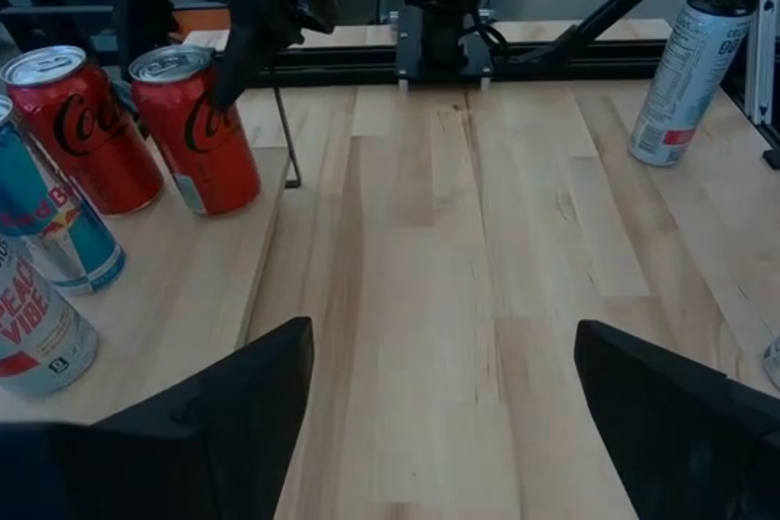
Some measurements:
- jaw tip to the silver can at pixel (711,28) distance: 43 centimetres
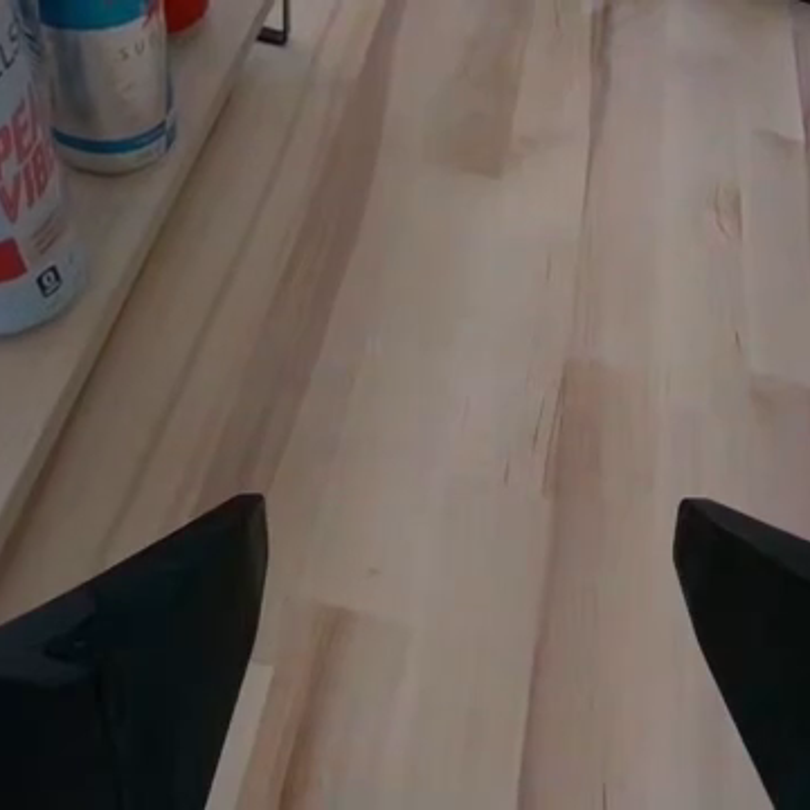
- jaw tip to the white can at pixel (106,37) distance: 23 centimetres
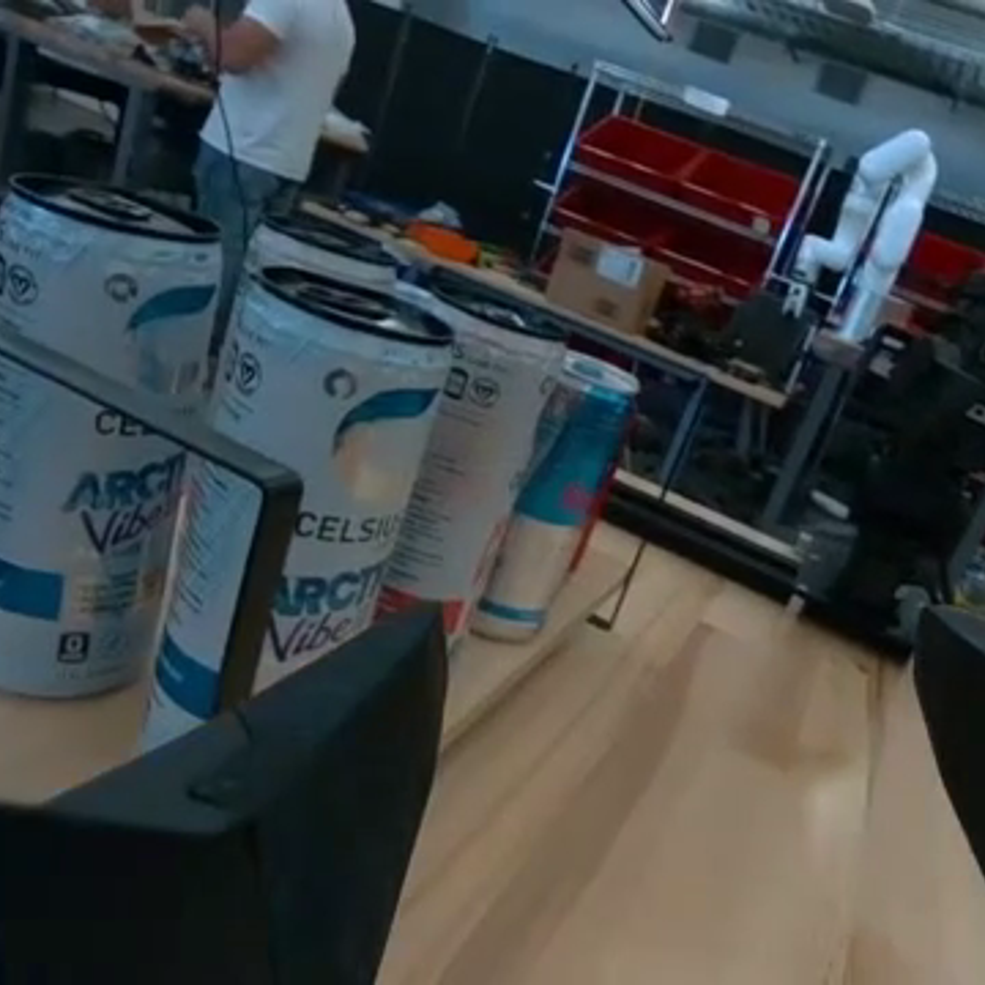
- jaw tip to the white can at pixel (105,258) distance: 21 centimetres
